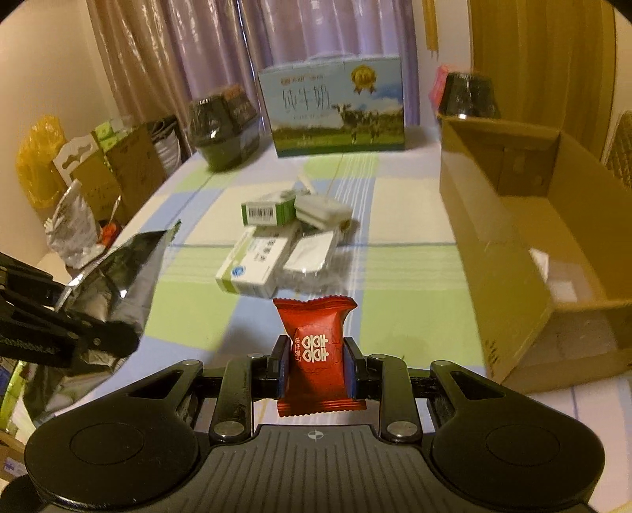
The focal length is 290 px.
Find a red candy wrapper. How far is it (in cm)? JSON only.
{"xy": [315, 389], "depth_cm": 12.6}
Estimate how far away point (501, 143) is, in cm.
34.1
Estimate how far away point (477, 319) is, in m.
0.263
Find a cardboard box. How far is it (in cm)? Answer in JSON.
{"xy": [521, 188], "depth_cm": 38.2}
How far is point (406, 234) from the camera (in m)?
0.378
